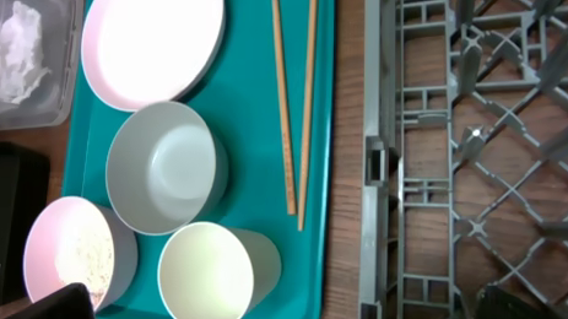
hey which is further back, the spot at (x=254, y=112) or the cup near (x=207, y=275)
Reply in plain English. -> The spot at (x=254, y=112) is deeper.
Find the distance between the spot at (x=307, y=53) and the camera. Measure in inches. Roughly is fine. Reply in plain English. -> Depth: 14 in.
Camera-to-rack wall near (x=377, y=173) range? Measure in inches. Roughly is fine. Reply in plain English. -> I'd estimate 9 in.
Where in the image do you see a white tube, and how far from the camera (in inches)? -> This photo doesn't show any white tube.
